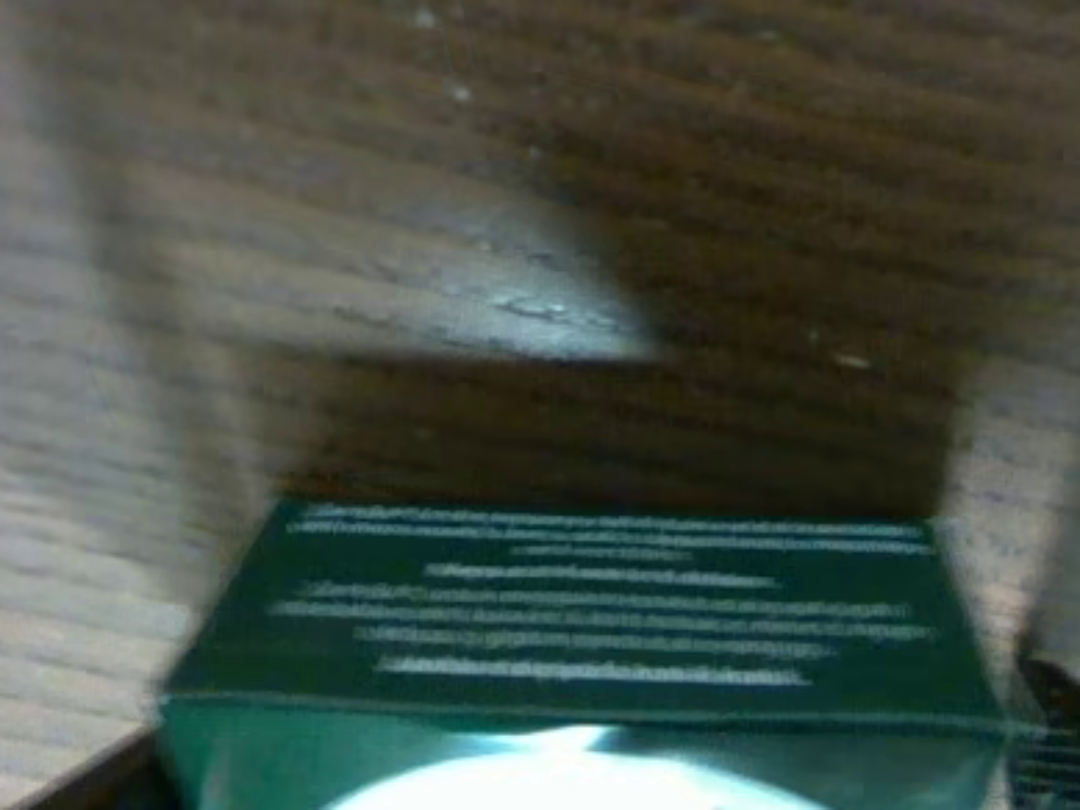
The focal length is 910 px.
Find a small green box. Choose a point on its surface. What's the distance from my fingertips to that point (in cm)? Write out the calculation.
Where the fingertips would meet: pixel (614, 715), depth ≈ 9.5 cm
Small green box: pixel (503, 700), depth ≈ 6.3 cm
Ahead = object depth - fingertip depth = 6.3 - 9.5 = -3.2 cm
Right of the fingertips ≈ -0.7 cm
Down from the fingertips ≈ -1.2 cm
Total distance = √(ahead² + right² + down²) = √((-3.2)² + (-0.7)² + (-1.2)²) = 3.5 cm
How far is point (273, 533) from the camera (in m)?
0.080
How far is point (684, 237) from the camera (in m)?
0.072
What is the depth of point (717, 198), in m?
0.070
